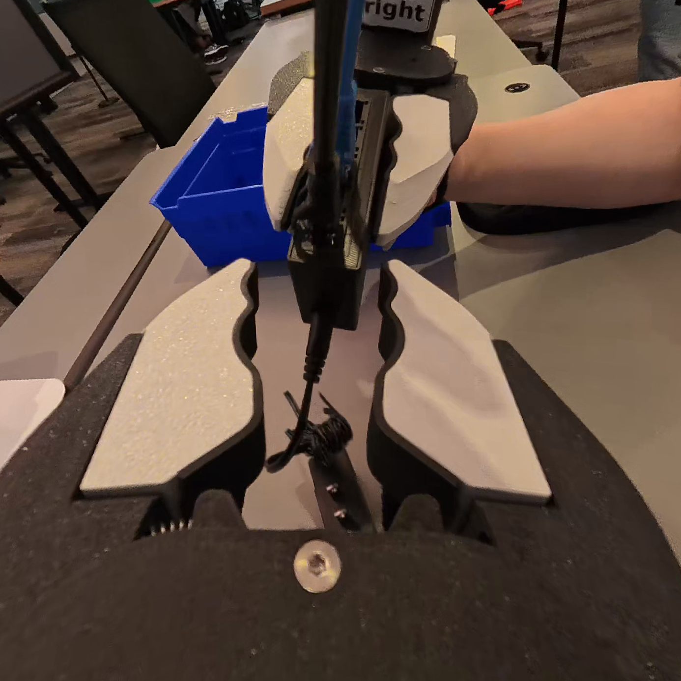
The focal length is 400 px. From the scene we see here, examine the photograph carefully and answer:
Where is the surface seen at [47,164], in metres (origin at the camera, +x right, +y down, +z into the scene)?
(-2.484, -1.502, 3.044)

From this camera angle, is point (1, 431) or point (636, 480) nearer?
point (636, 480)

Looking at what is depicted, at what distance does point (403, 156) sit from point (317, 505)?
219 millimetres

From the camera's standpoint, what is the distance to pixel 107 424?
72 millimetres

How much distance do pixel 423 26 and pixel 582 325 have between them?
23.9 cm

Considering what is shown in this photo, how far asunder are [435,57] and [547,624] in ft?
0.747

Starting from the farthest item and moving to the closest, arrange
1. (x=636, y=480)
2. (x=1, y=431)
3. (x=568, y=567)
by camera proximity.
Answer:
(x=1, y=431) → (x=636, y=480) → (x=568, y=567)

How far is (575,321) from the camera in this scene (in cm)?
31.5

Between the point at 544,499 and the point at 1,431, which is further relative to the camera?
the point at 1,431

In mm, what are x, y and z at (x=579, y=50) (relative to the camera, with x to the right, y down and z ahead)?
(1375, -1692, 2145)

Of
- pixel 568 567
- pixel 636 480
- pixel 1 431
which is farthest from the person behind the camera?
pixel 1 431

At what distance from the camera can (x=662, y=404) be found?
26.7cm

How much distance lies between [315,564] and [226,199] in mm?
368

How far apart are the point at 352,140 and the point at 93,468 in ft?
0.309

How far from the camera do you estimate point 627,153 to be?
30.6 cm

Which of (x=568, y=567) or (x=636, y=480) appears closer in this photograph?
(x=568, y=567)

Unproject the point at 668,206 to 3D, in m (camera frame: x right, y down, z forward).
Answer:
(0.299, -0.126, 0.364)

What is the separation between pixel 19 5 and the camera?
0.640 m

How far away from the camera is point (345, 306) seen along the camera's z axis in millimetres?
127

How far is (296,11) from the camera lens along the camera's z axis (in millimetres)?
1518

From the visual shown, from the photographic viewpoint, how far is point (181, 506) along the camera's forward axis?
0.067 meters

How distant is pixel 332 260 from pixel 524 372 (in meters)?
0.058

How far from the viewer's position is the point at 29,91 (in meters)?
0.683
